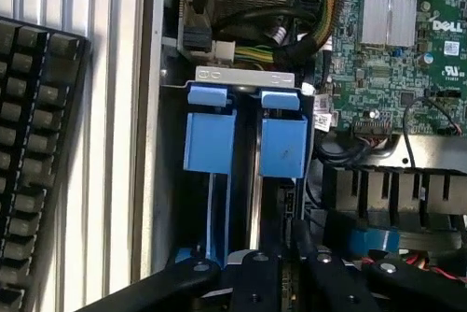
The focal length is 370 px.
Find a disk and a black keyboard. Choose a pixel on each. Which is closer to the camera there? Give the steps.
Disk: pixel (283, 148), depth ≈ 16.6 cm
Black keyboard: pixel (15, 171), depth ≈ 28.9 cm
Comparison: 16.6 < 28.9
Closer to the camera: disk
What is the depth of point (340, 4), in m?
0.228
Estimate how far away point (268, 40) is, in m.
0.307
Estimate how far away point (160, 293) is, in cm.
8.9
